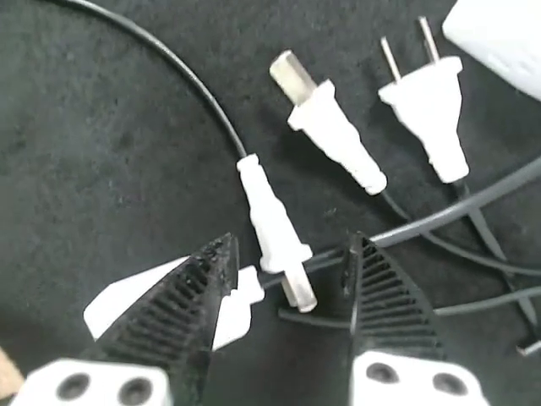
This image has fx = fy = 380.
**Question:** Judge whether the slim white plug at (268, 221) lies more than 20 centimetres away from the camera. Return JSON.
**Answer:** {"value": false}

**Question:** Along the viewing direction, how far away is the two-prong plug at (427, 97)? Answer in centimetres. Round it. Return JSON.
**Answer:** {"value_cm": 12}

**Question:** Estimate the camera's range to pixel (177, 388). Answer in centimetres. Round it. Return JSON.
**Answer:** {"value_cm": 8}

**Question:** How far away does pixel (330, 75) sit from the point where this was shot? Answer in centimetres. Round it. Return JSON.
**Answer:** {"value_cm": 13}

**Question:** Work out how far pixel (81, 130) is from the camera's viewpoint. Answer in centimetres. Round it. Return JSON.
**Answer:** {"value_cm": 13}

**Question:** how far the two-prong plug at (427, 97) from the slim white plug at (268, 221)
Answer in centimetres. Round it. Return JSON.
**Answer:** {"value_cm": 6}

